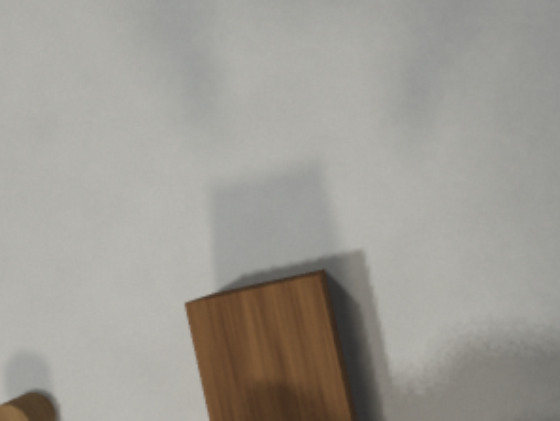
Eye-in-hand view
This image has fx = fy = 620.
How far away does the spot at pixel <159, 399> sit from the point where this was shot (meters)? 0.273 metres.
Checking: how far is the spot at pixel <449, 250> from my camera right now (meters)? 0.264 metres.
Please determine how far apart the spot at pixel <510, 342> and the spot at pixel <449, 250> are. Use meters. 0.048 metres.
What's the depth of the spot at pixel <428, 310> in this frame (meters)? 0.263 metres.
